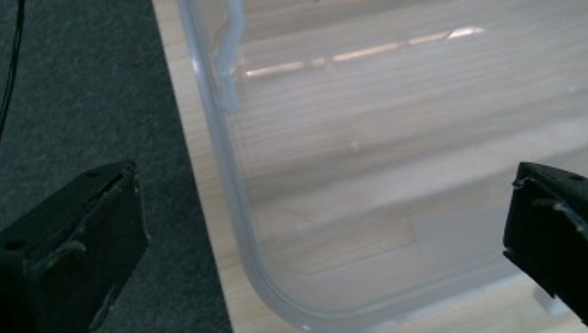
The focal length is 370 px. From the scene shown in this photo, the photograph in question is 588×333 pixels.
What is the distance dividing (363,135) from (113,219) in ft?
0.610

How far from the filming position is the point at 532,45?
0.867 ft

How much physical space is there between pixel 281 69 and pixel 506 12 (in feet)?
0.566

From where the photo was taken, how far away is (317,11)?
0.253 meters

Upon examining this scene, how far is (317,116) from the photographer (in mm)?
240

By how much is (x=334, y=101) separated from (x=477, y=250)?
13.1 cm

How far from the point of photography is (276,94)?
0.788 ft

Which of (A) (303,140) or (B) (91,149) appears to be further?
(B) (91,149)

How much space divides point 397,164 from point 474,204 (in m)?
0.056

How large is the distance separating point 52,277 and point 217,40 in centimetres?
20.9

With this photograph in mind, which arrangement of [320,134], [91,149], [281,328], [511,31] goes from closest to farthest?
[281,328] < [320,134] < [511,31] < [91,149]

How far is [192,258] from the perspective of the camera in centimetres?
81.3

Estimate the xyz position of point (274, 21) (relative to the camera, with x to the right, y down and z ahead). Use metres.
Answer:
(-0.013, -0.099, 0.249)

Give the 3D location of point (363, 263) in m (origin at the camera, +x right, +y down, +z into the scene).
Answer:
(0.042, 0.059, 0.228)

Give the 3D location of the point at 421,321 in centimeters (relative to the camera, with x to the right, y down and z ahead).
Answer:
(7.6, 9.3, 22.6)

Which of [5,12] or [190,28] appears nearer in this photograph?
[190,28]

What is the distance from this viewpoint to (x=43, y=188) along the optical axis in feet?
2.644

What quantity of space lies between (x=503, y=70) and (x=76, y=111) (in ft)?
2.867

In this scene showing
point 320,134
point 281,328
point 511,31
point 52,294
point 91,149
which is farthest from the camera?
point 91,149

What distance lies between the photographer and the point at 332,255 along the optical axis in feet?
0.745

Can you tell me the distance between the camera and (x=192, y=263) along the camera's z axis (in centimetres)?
81.1

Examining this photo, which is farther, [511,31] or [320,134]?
[511,31]

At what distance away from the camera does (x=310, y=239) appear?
0.746ft
